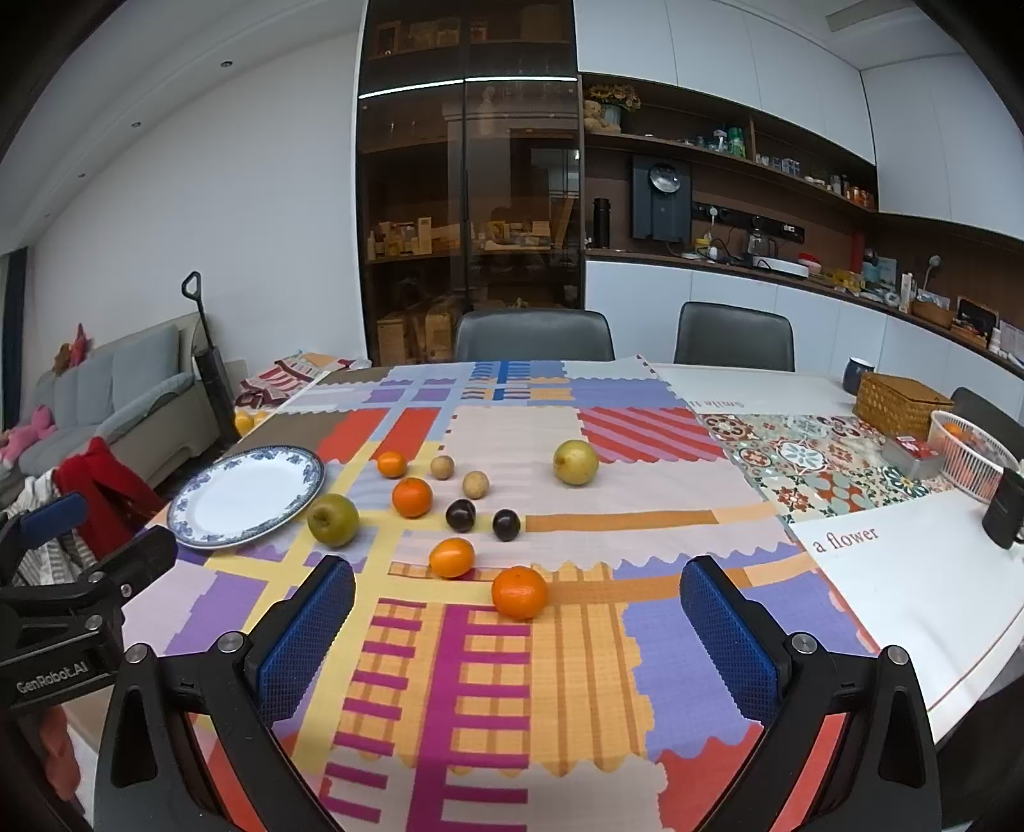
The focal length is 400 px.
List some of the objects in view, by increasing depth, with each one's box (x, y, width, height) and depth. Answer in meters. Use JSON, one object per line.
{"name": "orange tangerine", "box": [492, 566, 56, 54], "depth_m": 0.255}
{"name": "green apple", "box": [307, 493, 53, 54], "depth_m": 0.312}
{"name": "orange tangerine", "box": [392, 477, 41, 41], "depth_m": 0.360}
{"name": "blue white plate", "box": [168, 445, 156, 105], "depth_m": 0.383}
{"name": "green apple", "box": [553, 440, 46, 46], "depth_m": 0.398}
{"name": "black mug", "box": [842, 357, 33, 39], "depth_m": 0.725}
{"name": "black chair", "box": [454, 309, 160, 53], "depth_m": 0.888}
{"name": "black chair", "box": [674, 301, 121, 71], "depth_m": 0.964}

